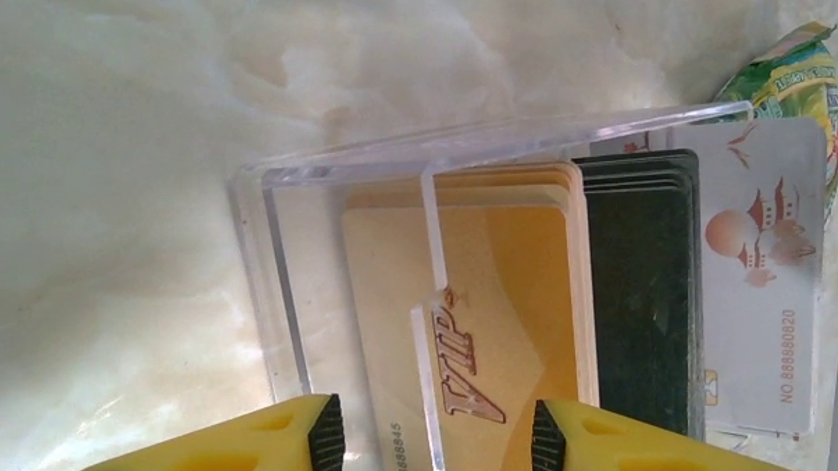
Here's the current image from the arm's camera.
Measured at the fingertips, my distance to the credit cards located at (473, 303) is 33 mm.
